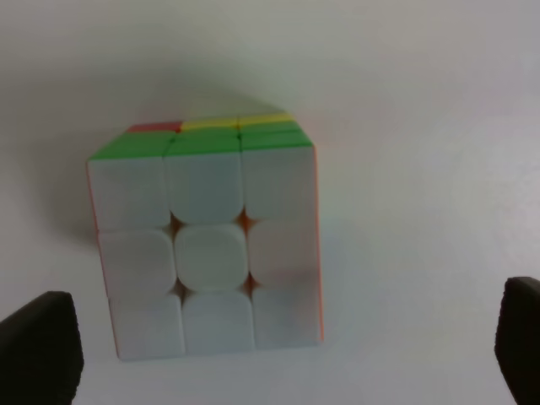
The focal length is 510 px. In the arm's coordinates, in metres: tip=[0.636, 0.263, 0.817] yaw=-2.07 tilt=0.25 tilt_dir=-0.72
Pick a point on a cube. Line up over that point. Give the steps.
Cube: pixel (207, 254)
Spot straight below the gripper: (283, 300)
Offset right in the picture ≈ -0.019 m
Offset up in the picture ≈ 0.015 m
Picture right, in the arm's axes = (cos(yaw), sin(yaw)) = (cos(-2.07), sin(-2.07)) = (-0.479, -0.878)
Picture up, in the arm's axes = (-sin(yaw), cos(yaw)) = (0.878, -0.479)
Move = offset right * picture right + offset up * picture up = -0.019 * (-0.479, -0.878) + 0.015 * (0.878, -0.479) = (0.022, 0.009) m
Target = tip + move = (0.636, 0.263) + (0.022, 0.009) = (0.658, 0.272) m
Length of the move = sqrt(0.022^2 + 0.009^2) = 0.024 m
Already lined up (within 0.02 m)? 0.024 >= 0.02, so no
